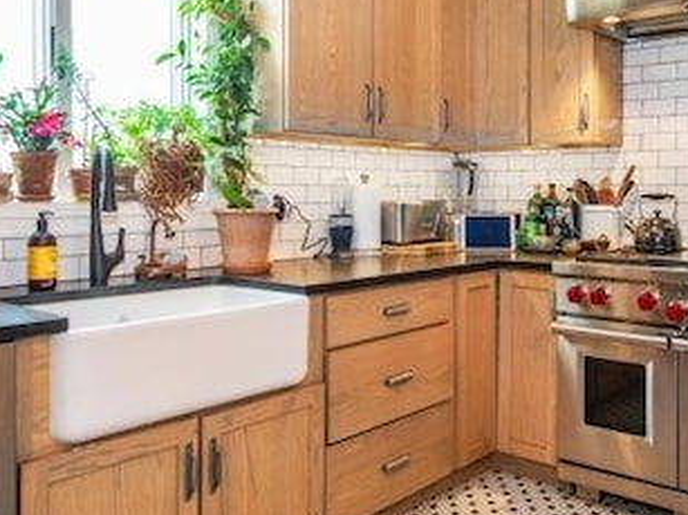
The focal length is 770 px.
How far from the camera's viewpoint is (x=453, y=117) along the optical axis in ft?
11.4

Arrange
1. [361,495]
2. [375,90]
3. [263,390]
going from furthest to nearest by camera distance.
[375,90]
[361,495]
[263,390]

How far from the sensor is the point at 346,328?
2.47 meters

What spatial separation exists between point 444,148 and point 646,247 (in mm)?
1052

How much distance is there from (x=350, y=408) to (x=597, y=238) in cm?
143

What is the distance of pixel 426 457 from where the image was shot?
2.83 m

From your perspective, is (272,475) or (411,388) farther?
(411,388)

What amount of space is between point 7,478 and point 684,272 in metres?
2.07

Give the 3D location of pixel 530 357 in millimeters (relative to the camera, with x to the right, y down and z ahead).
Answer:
(736, 389, 3026)

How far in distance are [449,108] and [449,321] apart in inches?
42.4

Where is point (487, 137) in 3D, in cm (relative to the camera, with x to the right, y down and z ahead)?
(67, -56, 353)

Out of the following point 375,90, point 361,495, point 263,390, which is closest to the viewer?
point 263,390

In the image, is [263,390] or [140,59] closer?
[263,390]

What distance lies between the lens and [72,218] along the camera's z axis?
2.50m

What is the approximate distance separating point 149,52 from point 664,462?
234 centimetres

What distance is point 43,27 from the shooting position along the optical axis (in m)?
2.51

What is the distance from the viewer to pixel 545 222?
334 cm

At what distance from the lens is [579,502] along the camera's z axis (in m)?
2.88

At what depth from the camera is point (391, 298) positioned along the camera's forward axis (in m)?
2.62

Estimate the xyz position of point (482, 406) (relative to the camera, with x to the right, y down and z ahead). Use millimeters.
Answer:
(560, 590, 3099)

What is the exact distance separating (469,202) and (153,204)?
187 cm

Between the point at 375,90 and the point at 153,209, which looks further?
the point at 375,90

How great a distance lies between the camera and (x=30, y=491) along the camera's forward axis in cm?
174
